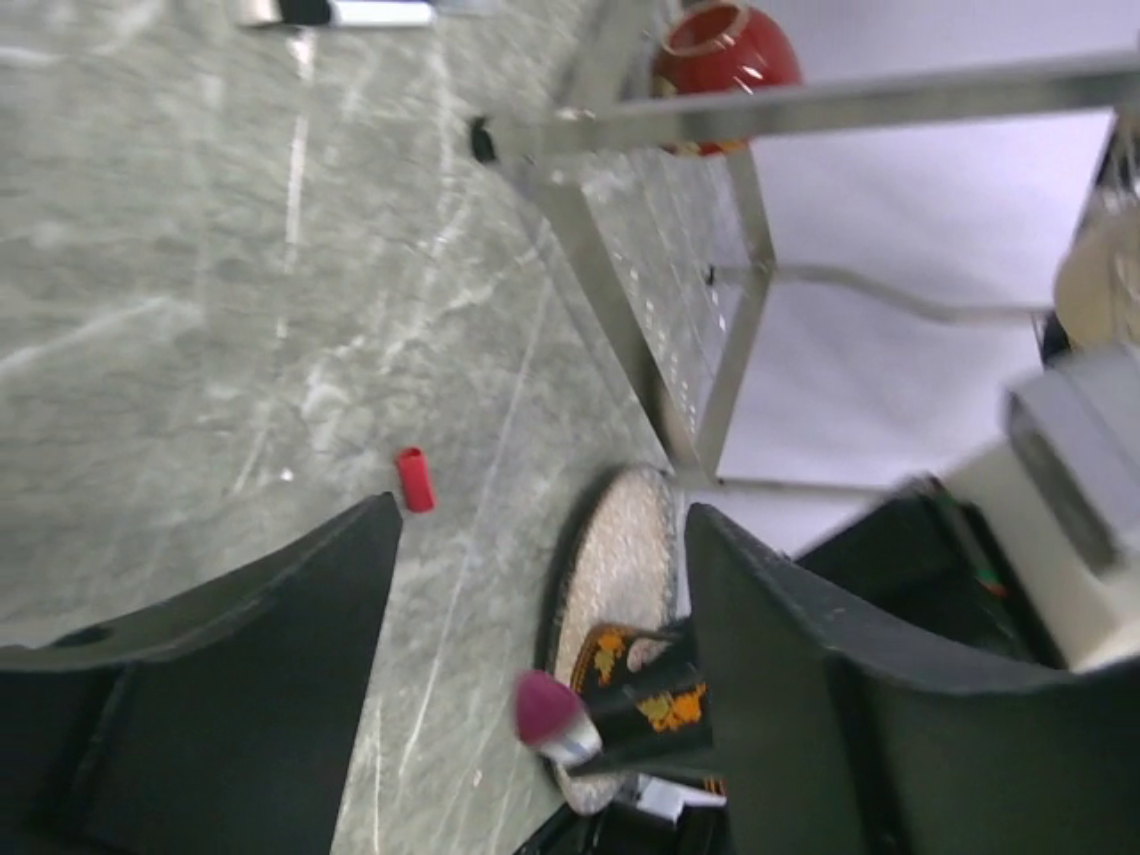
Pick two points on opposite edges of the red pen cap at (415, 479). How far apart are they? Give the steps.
Physical size: about 3.2 cm
Endpoints: (408, 448), (423, 512)
Size in the image = sqrt((423 - 408)^2 + (512 - 448)^2) = 66 px
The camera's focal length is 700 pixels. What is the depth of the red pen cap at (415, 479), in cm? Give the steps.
Distance = focal length * physical size / size in the image = 700 * 3.2 / 66 = 33.9 cm
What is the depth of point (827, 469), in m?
0.78
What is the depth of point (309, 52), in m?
0.26
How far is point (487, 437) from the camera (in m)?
0.40
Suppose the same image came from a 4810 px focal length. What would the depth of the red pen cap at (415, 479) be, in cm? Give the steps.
Distance = focal length * physical size / size in the image = 4810 * 3.2 / 66 = 233.2 cm
